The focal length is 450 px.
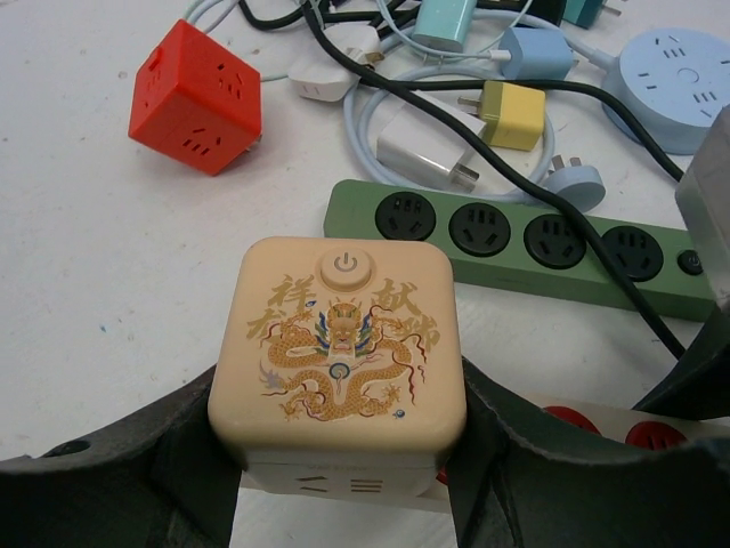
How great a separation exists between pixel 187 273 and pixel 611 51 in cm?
37.7

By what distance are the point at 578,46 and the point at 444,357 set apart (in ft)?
1.163

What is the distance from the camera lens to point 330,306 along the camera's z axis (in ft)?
0.339

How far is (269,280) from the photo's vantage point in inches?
4.24

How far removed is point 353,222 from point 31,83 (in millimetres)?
295

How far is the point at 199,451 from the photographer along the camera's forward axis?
0.093 meters

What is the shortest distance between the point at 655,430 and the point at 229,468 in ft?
0.574

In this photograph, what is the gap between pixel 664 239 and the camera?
10.38 inches

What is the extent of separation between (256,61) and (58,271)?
0.710ft

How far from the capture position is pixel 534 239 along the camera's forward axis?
26.1cm

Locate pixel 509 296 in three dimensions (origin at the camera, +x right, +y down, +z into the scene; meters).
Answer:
(0.086, 0.012, 0.278)

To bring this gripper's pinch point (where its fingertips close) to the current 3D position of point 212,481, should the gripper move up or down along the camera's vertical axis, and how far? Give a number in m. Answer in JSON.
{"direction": "down", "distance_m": 0.022}

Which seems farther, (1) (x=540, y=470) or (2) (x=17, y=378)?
(2) (x=17, y=378)

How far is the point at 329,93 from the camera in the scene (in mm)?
322

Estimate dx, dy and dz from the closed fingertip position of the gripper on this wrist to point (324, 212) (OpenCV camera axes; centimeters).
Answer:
(-2.4, -6.8, 15.3)

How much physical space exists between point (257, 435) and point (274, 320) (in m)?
0.025

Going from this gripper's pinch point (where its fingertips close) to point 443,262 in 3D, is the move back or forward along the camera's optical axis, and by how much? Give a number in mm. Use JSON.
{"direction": "back", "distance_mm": 36}

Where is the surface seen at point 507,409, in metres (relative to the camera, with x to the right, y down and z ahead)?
(0.027, 0.027, 0.090)

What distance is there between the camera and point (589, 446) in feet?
0.221

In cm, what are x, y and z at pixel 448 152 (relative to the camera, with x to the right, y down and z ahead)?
(5.0, -8.2, 29.0)

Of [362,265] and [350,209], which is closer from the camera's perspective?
[362,265]

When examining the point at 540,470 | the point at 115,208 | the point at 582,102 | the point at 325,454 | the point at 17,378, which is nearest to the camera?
the point at 540,470

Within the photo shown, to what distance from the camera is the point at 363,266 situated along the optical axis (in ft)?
0.351

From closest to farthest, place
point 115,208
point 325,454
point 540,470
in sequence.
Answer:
point 540,470 → point 325,454 → point 115,208

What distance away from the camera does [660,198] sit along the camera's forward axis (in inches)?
12.17

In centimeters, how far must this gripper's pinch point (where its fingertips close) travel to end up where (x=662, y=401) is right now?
13.8
